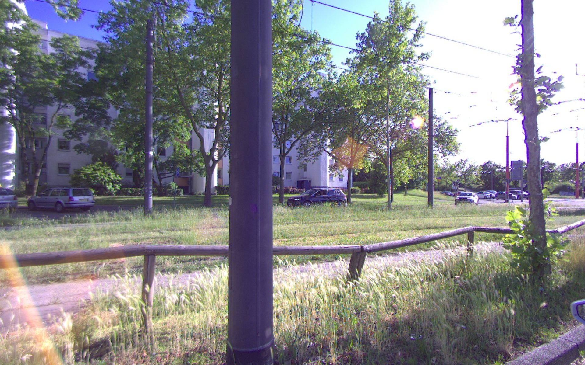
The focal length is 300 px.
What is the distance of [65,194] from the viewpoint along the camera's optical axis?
1782 cm

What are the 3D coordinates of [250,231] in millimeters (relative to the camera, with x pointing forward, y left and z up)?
(8648, 1283, -1310)

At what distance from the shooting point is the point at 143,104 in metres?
12.7

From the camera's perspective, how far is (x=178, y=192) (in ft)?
124

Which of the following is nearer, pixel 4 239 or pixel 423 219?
pixel 4 239

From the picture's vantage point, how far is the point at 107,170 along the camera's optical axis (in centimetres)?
3380

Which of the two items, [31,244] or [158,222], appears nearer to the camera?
[31,244]

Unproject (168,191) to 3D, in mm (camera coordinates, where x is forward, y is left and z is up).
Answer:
(37032, 15634, -837)

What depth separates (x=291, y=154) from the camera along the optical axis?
53784mm

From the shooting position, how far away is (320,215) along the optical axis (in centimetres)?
1360

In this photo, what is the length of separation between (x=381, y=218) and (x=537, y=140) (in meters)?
8.99

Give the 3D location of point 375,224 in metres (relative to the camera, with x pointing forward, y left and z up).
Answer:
(10.67, -2.88, -1.36)

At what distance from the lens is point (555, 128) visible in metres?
19.2

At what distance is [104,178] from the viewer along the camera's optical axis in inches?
1311

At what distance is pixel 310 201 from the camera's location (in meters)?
16.9

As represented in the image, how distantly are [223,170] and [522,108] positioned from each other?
4.82 metres

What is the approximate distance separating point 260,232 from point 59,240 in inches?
185

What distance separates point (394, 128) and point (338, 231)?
25238 mm

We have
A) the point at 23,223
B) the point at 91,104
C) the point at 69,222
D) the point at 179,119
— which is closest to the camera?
the point at 69,222

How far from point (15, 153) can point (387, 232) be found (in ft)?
129

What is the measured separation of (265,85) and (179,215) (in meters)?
9.94

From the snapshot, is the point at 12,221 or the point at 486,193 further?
the point at 486,193

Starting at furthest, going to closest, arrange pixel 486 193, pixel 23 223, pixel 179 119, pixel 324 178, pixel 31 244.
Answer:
pixel 486 193
pixel 324 178
pixel 179 119
pixel 23 223
pixel 31 244
